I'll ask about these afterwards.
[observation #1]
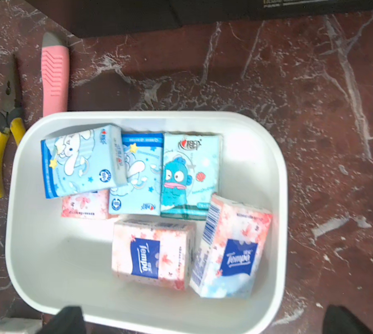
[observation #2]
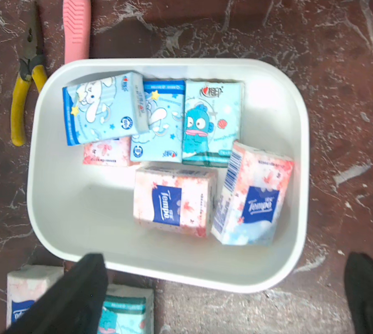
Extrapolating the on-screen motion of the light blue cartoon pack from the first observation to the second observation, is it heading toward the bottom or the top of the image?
the top
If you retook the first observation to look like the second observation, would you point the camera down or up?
down
